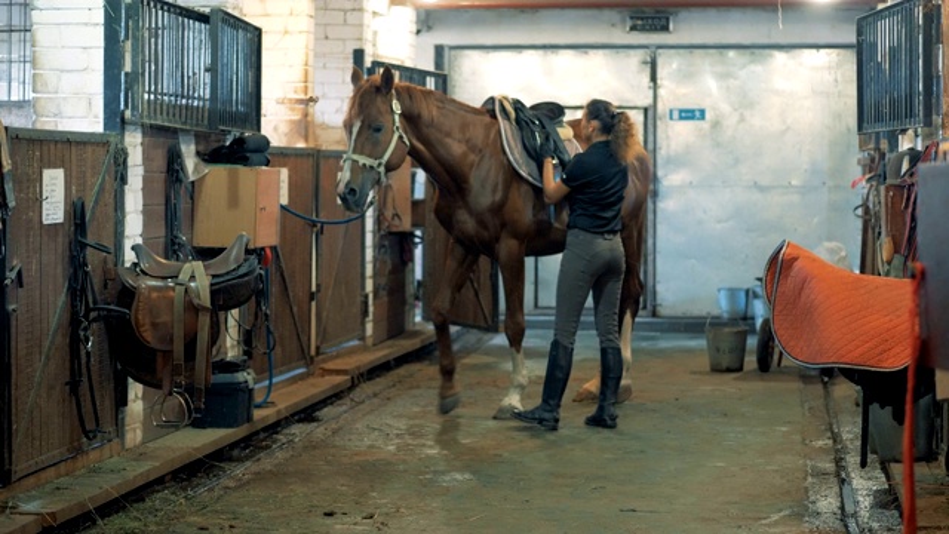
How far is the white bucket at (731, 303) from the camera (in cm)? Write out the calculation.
Edge pixels: (733, 286), (733, 319)
Physical size ~ 26.8 cm
Size in pixels = 319 - 286 = 33 px
Focal length ~ 1570 px
Distance = focal length * physical size / size in pixels = 1570 * 26.8 / 33 = 1275.0 cm
